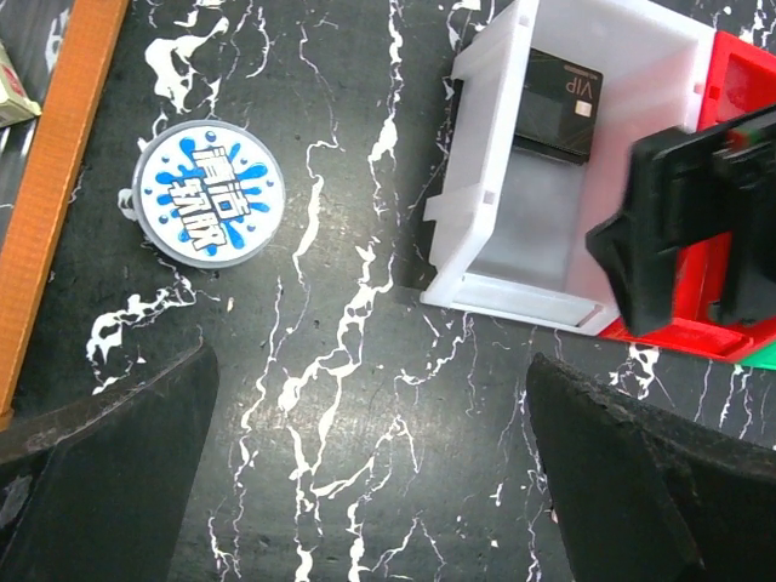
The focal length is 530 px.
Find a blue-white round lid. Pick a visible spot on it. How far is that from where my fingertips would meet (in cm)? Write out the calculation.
Where the fingertips would meet: at (367, 358), depth ≈ 14.9 cm
Blue-white round lid: at (209, 190), depth ≈ 22.6 cm
Ahead = object depth - fingertip depth = 22.6 - 14.9 = 7.7 cm
Right of the fingertips ≈ -7.0 cm
Down from the fingertips ≈ -6.3 cm
Total distance = √(ahead² + right² + down²) = √(7.7² + (-7.0)² + (-6.3)²) = 12.2 cm
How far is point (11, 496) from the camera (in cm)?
6.6
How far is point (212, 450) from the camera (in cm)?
30.1
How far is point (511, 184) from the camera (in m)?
0.34
